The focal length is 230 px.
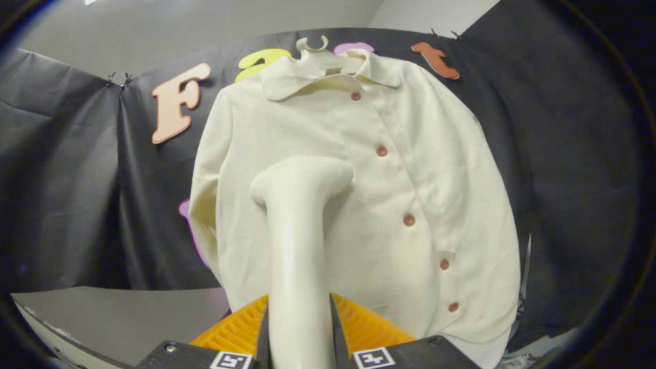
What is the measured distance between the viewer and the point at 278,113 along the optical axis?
28.8cm

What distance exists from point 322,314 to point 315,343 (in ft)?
0.064

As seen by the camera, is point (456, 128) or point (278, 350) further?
point (456, 128)

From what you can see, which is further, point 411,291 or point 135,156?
point 135,156

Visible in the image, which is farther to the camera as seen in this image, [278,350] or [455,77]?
[455,77]

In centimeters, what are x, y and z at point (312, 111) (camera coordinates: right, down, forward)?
(-1.8, -11.2, 29.2)

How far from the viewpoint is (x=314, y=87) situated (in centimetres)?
30.0

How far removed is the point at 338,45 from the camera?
2.592 feet

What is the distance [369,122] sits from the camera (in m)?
0.295

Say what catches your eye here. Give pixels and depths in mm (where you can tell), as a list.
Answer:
- hanging cream buttoned shirt [411,168]: 284 mm
- cream plastic garment steamer [300,244]

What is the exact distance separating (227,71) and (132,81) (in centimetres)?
53.9

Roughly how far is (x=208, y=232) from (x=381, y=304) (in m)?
0.226

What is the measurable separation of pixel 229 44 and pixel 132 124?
56.4 centimetres

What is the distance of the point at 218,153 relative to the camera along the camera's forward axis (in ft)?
0.871

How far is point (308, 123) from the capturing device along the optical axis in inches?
11.26

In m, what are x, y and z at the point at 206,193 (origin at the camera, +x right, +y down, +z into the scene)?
(-0.142, 0.011, 0.242)

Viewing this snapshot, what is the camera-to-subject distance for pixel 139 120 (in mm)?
612

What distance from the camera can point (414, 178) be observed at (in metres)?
0.279
